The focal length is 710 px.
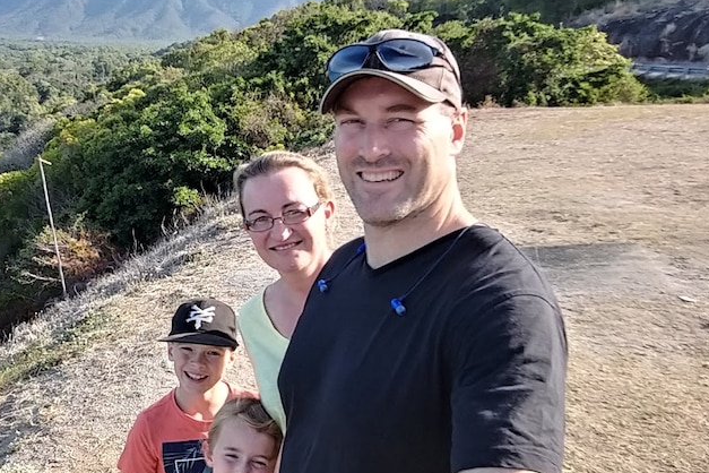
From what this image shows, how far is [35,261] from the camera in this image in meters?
16.1

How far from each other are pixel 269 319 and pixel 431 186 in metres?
0.83

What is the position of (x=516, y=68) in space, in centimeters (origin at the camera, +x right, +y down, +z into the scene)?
(389, -405, 1743)

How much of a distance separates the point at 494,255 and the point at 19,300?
17138 mm

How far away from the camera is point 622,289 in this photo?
642 centimetres

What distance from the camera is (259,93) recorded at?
18362 mm

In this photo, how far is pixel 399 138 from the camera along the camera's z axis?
135cm

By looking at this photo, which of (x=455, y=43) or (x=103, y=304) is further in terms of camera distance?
(x=455, y=43)

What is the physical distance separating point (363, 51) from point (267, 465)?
1.14 m

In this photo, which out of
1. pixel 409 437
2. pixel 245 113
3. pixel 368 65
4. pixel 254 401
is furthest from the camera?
pixel 245 113

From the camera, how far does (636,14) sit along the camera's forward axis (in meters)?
29.3

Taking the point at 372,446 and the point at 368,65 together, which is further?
the point at 368,65

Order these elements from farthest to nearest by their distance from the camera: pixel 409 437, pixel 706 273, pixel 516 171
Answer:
pixel 516 171
pixel 706 273
pixel 409 437

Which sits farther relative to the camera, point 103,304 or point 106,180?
point 106,180

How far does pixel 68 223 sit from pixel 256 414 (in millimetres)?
17222

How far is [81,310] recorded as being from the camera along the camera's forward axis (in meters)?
8.96

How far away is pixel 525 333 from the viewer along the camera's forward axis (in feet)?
3.46

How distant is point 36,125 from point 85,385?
44.2m

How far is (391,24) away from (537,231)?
14724 mm

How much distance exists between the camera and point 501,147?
12870 millimetres

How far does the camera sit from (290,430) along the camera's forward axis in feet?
4.82

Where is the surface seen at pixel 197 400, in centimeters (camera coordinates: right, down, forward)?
(-56, 58, 247)

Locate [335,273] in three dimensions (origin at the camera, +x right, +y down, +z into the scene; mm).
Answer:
(-43, 82, 1571)
